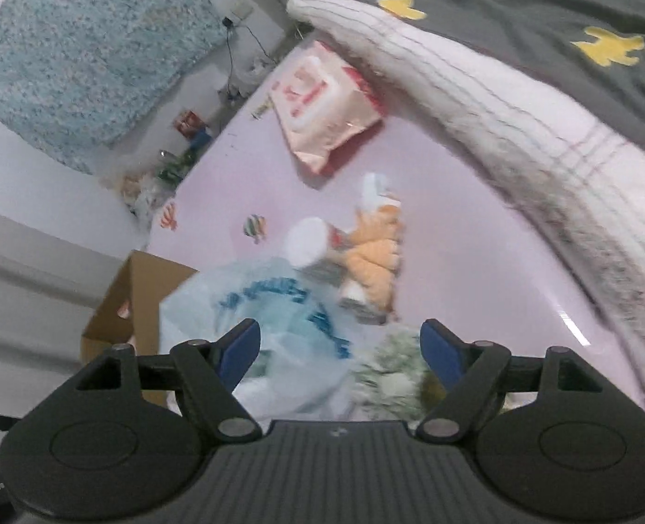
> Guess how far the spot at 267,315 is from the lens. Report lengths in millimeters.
299 mm
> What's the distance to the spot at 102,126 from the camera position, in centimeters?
151.8 cm
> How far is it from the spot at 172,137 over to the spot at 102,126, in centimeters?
43.4 cm
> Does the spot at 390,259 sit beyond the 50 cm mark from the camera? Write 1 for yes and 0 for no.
0
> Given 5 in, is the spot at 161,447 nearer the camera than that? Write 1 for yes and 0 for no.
1
